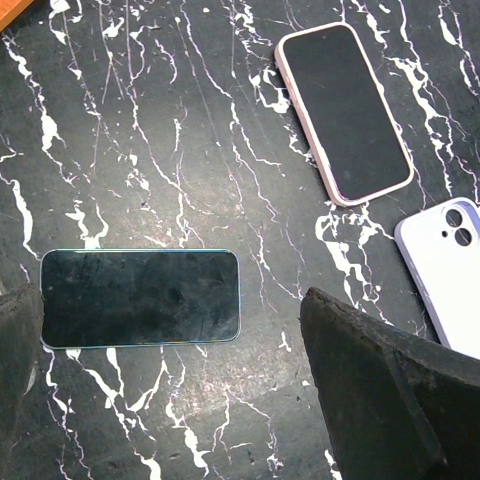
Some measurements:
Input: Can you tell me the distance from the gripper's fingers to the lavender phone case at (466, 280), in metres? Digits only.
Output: 0.322
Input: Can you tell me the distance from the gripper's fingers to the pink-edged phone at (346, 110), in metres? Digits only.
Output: 0.281
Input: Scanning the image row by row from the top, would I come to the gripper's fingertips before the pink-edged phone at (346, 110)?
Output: no
